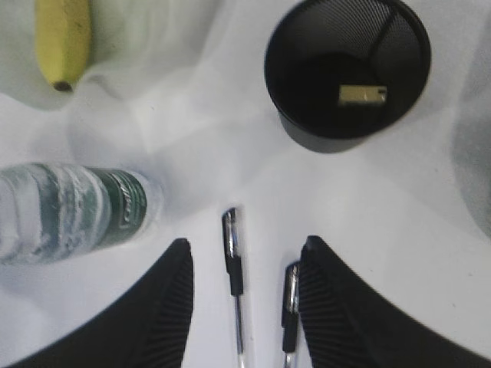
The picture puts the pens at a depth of 0.290 meters.
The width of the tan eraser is 0.013 meters.
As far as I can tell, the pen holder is 0.285 meters from the camera.
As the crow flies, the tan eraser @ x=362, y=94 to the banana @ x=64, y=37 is 0.224 meters.
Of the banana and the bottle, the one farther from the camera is the banana.
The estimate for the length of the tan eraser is 0.031 meters.
